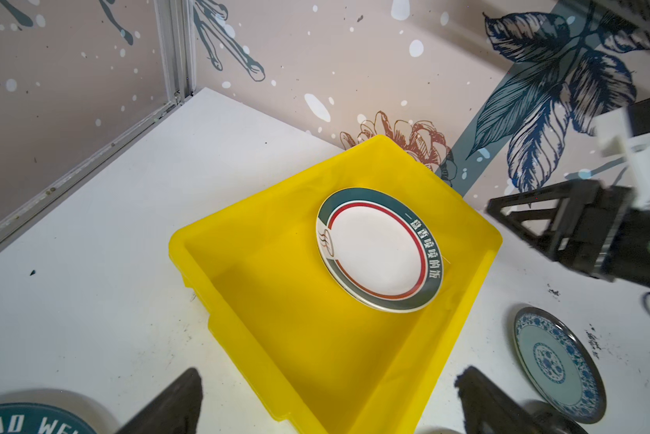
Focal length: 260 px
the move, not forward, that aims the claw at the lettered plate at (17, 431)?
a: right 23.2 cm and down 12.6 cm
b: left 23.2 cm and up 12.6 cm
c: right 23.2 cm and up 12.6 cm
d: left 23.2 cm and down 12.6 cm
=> d: left 23.2 cm and down 12.6 cm
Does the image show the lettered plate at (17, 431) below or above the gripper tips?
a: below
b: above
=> a: below
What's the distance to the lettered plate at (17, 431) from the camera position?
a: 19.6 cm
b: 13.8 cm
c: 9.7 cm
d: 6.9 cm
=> a: 19.6 cm
